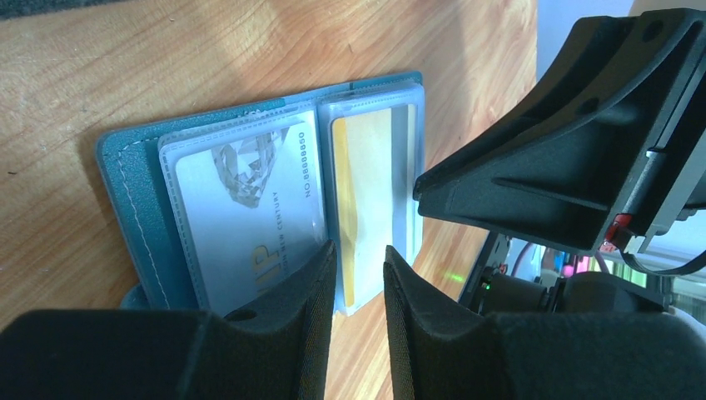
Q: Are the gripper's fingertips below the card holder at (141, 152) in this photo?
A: Yes.
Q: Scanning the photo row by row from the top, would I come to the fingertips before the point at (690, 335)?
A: Yes.
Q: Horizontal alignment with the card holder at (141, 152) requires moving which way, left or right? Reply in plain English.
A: Aligning the TCP with the card holder at (141, 152) requires a shift to the left.
